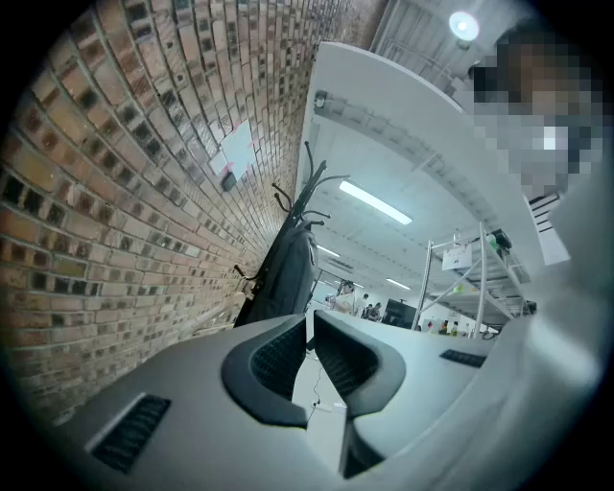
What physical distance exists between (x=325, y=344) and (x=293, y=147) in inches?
63.12

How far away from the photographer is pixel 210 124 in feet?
1.32

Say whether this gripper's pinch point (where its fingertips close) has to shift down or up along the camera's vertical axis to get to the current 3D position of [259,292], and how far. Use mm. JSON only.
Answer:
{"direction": "down", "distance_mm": 96}

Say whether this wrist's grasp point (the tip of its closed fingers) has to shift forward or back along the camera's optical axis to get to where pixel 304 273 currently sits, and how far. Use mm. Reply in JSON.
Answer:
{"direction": "forward", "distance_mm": 333}

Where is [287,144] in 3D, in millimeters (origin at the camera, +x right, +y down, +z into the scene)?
(-189, -901, 1140)

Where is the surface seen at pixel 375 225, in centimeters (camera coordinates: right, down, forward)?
(144.9, -40.3, 294.6)

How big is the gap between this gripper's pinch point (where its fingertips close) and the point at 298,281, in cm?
32.7

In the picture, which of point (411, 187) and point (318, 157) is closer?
point (411, 187)

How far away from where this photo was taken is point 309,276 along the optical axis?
46.0cm

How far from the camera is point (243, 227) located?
1168 mm

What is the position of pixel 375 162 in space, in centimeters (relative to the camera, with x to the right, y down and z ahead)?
(88.9, -108.8, 166.9)

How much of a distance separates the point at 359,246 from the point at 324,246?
3.372 feet

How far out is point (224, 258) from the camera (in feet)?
3.48

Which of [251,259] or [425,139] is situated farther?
[251,259]

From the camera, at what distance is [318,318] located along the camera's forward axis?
0.09m

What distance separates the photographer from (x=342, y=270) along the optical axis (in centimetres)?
430.9

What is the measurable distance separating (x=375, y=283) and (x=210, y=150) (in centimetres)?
484.8

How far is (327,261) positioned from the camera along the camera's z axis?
436.4cm

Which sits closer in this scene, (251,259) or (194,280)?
(194,280)

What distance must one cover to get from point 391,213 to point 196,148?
2140mm

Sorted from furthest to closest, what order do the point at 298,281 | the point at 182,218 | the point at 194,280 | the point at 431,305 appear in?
the point at 431,305 > the point at 194,280 > the point at 182,218 > the point at 298,281

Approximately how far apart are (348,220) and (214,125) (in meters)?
3.10

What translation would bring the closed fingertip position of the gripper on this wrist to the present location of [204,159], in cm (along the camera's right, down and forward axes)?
(-44.4, -41.1, 37.1)

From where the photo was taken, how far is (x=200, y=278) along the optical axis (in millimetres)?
830

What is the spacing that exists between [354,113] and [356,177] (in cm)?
95.8

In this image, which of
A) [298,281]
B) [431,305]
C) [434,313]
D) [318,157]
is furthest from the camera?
[434,313]

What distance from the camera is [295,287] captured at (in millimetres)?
420
